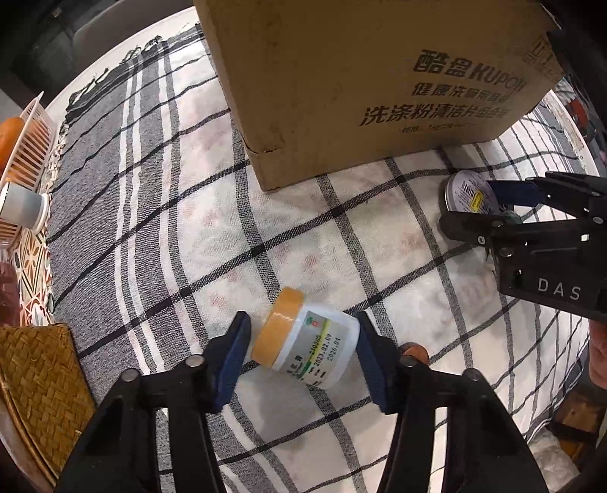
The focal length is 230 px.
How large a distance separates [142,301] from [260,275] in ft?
0.278

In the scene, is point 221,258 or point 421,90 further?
point 221,258

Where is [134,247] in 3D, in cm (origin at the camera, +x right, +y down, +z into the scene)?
(-11.6, -0.7, 13.3)

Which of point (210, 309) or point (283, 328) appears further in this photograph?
point (210, 309)

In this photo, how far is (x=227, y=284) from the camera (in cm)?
13.0

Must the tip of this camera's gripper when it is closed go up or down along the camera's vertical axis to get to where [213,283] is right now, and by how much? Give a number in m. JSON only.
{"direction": "up", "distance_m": 0.020}

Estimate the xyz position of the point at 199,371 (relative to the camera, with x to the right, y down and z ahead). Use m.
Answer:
(-0.036, 0.040, 0.070)

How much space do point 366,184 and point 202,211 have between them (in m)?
0.106

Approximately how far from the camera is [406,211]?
139mm

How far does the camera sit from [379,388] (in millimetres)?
71

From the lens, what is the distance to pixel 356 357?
12.5 cm

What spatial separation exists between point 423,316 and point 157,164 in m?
0.215

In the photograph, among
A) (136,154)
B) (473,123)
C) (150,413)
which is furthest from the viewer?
(136,154)

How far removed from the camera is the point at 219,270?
5.17 inches

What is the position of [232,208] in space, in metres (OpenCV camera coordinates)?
(-0.042, -0.031, 0.137)

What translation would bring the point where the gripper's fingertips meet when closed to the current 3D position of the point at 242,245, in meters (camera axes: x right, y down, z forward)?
(-0.034, -0.042, 0.003)

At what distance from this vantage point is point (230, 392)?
7.8 cm

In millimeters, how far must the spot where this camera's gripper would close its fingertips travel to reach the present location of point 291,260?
34

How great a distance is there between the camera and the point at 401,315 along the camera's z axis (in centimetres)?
12.9

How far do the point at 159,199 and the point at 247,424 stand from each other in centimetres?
16.1

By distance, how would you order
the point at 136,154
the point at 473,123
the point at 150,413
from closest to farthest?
the point at 150,413, the point at 473,123, the point at 136,154

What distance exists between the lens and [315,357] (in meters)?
0.089

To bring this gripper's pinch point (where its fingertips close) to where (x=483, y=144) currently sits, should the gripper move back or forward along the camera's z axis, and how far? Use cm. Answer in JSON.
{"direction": "forward", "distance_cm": 2.0}

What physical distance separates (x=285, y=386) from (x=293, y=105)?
0.139 m

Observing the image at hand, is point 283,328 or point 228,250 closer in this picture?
point 283,328

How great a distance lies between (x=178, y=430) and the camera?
0.144 ft
